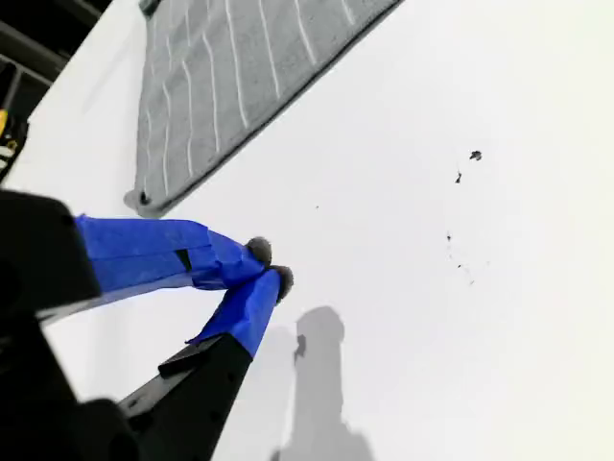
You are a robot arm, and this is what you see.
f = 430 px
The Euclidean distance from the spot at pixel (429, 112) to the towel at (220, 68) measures 17.4 cm.
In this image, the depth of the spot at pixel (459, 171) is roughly 14.4 cm.
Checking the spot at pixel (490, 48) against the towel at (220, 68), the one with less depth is the spot at pixel (490, 48).
